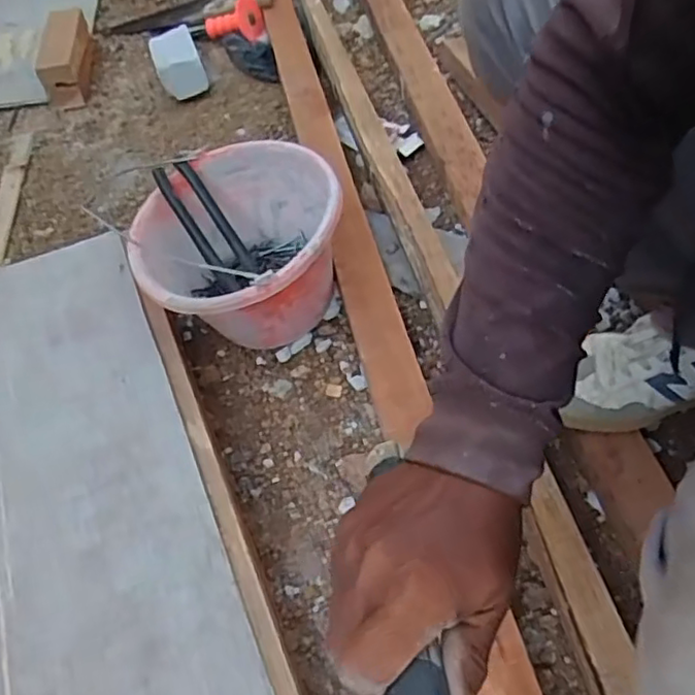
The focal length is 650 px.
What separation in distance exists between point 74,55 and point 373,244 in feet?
2.19

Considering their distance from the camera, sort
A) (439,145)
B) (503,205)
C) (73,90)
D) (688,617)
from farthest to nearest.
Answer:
(73,90) → (439,145) → (503,205) → (688,617)

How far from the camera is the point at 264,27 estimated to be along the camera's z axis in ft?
3.77

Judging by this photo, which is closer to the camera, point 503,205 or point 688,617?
point 688,617

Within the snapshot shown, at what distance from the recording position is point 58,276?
0.79 meters

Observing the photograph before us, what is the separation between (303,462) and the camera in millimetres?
721

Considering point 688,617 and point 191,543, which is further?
point 191,543

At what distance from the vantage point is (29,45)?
1.30 metres

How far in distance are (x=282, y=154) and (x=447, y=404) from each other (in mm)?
517

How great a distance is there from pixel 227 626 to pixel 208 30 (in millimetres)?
1057

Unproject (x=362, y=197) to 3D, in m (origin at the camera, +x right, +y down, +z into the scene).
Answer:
(0.021, -0.215, 0.933)

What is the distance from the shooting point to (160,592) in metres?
0.56

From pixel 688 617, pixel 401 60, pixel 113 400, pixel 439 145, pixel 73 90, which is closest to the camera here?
pixel 688 617

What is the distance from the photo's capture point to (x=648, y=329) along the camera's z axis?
612 mm

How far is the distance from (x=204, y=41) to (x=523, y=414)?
3.674ft

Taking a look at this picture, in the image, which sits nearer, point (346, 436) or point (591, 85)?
point (591, 85)

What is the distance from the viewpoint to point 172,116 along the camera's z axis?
3.592ft

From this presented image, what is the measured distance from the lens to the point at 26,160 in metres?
1.06

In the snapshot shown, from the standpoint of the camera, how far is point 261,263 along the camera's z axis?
85.0 centimetres

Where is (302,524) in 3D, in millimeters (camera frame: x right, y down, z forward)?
(-47, 183, 676)

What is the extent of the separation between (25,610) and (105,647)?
8.1cm

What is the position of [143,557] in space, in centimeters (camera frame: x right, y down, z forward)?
(-17.9, 18.5, 57.4)

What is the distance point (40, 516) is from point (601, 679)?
504mm
